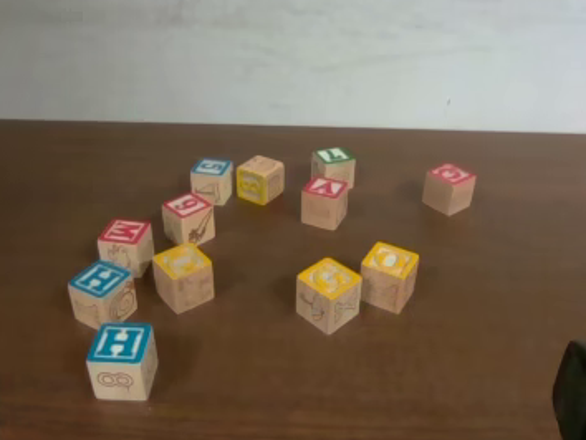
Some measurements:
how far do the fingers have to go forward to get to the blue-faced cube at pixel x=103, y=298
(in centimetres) 19.9 centimetres
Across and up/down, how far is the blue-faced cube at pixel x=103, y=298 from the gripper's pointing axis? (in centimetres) left by 9.5 centimetres and down by 13.2 centimetres
